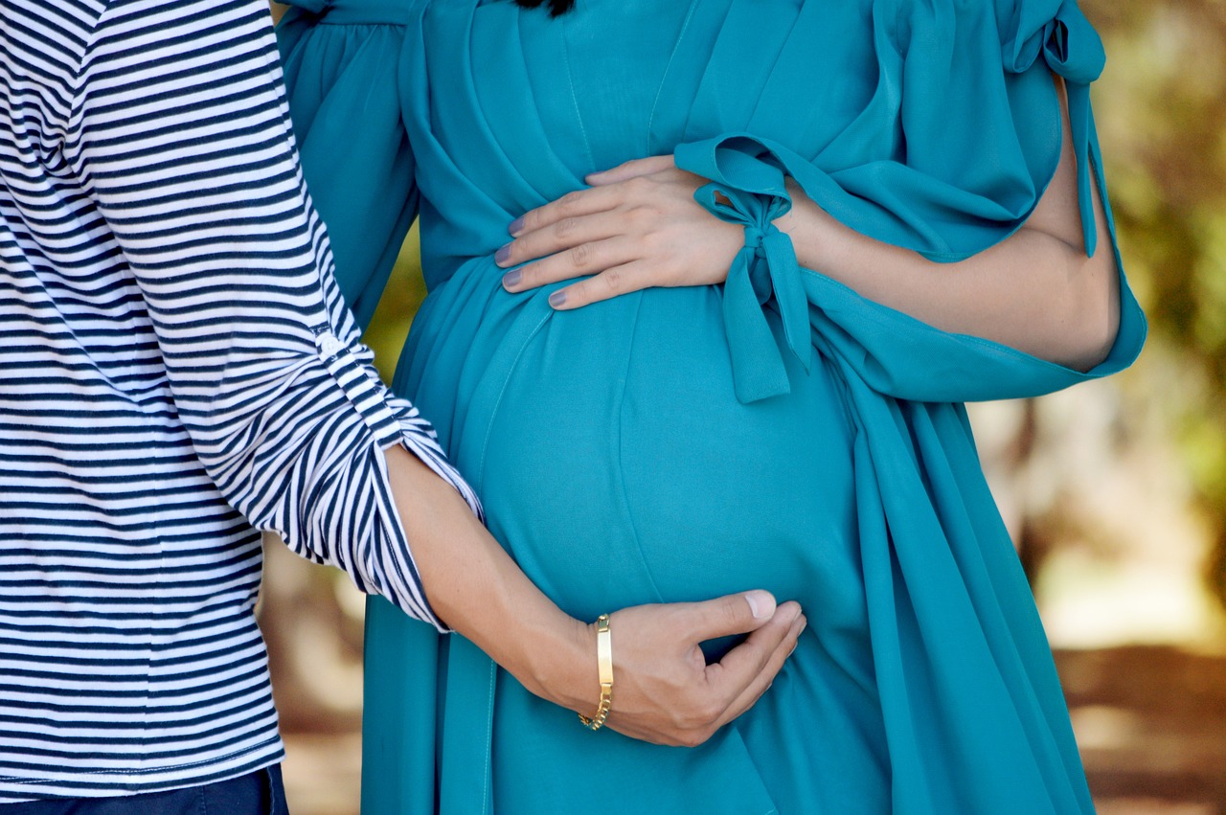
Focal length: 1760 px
From where this photo was taken, how far away is the fabric tie @ [758, 288], in cm? Leave out the unit.
114.0

Measure longest side of the gold bracelet @ [604, 674]. Give it in cm. Leave out the unit.
6.9

